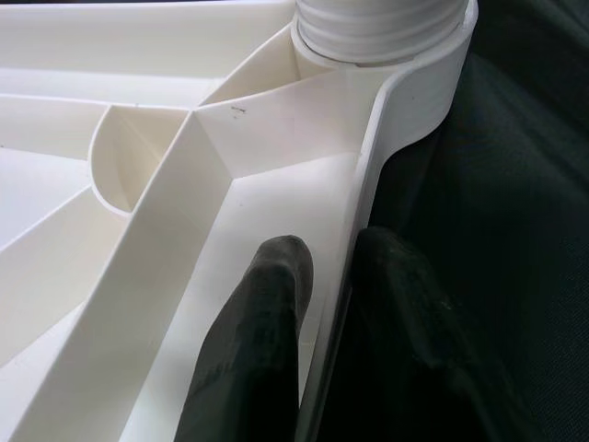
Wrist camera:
Which object lies further away from the lens, pixel (124, 167) or pixel (157, 396)?
Answer:
pixel (124, 167)
Which sits in front relative to the camera, pixel (304, 103) or pixel (37, 164)?
Answer:
pixel (304, 103)
Range to pixel (47, 242)?
Answer:
0.124 m
what depth is pixel (568, 135) at
Answer:
0.117 m
How far does the camera sit from pixel (258, 72)?
Answer:
0.127 m
